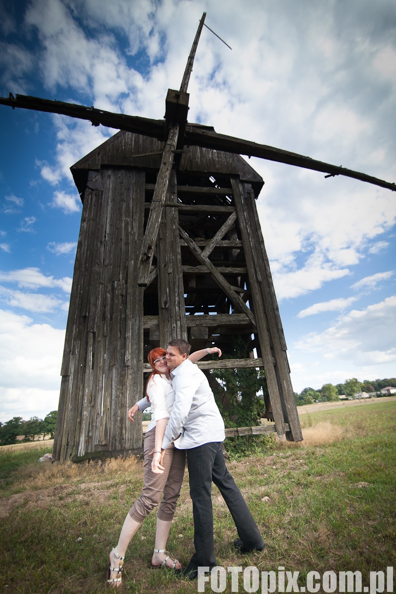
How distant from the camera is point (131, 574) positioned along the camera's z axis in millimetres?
2475

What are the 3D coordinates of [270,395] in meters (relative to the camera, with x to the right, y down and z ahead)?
(1.88, 2.55, 7.46)

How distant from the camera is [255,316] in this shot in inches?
322

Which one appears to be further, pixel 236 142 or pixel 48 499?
pixel 236 142

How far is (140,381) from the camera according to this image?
270 inches

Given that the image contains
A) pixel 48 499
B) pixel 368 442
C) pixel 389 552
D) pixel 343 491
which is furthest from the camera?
pixel 368 442

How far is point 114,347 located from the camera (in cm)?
714

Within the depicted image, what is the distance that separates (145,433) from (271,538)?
1.68 meters

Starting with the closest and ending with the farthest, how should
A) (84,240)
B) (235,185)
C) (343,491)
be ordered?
(343,491), (84,240), (235,185)

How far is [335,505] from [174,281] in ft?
19.2

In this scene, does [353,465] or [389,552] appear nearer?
[389,552]

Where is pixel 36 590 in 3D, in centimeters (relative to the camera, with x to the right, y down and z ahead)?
(-126, 229, 223)

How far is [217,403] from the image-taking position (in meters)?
8.11

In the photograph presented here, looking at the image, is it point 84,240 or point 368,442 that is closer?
point 368,442

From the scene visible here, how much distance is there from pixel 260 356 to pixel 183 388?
5.69 meters

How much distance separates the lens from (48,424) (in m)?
48.8

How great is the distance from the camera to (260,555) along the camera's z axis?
2570mm

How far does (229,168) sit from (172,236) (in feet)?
11.7

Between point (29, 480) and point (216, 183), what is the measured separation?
394 inches

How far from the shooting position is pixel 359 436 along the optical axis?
801 cm

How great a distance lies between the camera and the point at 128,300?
7629mm

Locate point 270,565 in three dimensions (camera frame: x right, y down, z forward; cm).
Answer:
(62, 229, 243)

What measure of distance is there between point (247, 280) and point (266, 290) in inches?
32.9
